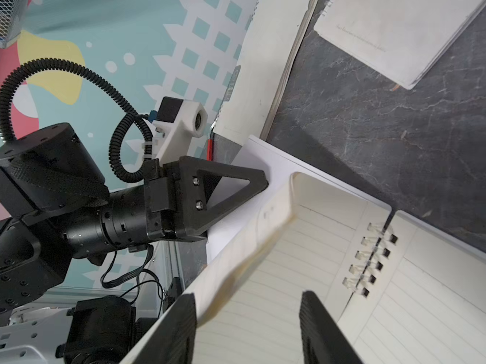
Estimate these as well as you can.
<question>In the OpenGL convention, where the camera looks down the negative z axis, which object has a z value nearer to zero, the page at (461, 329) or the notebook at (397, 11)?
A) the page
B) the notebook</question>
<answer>A) the page</answer>
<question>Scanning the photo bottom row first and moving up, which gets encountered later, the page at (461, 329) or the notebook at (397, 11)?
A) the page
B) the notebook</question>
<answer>B) the notebook</answer>
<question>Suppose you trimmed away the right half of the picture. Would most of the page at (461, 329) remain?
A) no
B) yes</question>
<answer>A) no</answer>
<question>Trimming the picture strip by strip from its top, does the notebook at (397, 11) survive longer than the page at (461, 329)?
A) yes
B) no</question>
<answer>B) no</answer>
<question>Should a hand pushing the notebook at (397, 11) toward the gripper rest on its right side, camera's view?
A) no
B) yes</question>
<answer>B) yes</answer>
